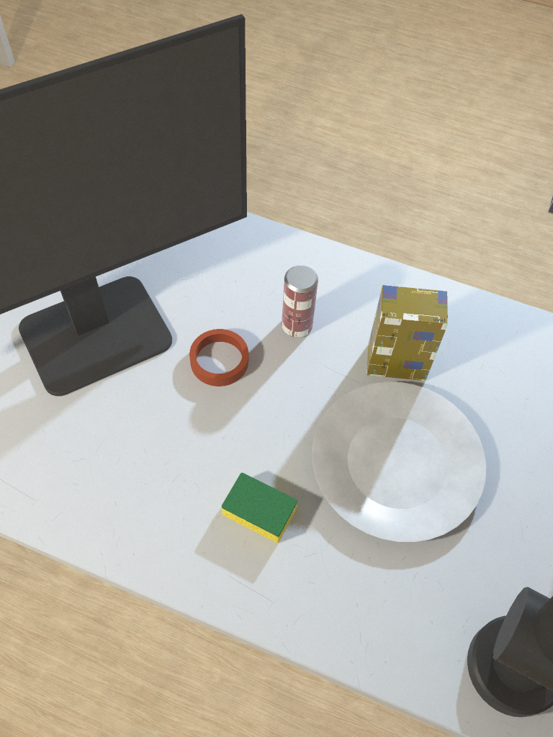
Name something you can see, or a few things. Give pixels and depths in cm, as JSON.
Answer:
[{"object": "plate", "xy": [399, 461], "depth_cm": 115.2}, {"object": "can", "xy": [299, 301], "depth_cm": 117.5}]

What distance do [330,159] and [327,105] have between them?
28.8cm

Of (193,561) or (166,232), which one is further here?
(166,232)

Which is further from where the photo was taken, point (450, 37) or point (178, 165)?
point (450, 37)

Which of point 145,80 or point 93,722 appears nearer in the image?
point 145,80

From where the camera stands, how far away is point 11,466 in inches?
44.68

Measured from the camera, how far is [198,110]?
3.228 feet

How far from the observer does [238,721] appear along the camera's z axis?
5.798 ft

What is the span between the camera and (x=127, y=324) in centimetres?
126.1

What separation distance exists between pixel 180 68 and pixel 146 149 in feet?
0.391

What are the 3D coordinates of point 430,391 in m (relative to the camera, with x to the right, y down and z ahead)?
(0.244, 0.037, 1.197)

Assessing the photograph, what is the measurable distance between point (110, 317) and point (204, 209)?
0.857 ft

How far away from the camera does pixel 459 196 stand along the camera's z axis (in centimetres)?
264.7

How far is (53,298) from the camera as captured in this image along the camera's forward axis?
4.253 ft

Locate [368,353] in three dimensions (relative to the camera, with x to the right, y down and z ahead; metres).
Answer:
(0.152, -0.026, 1.245)

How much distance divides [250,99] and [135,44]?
0.567 meters

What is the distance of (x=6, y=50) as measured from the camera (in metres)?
2.874

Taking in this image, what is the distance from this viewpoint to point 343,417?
1178 mm
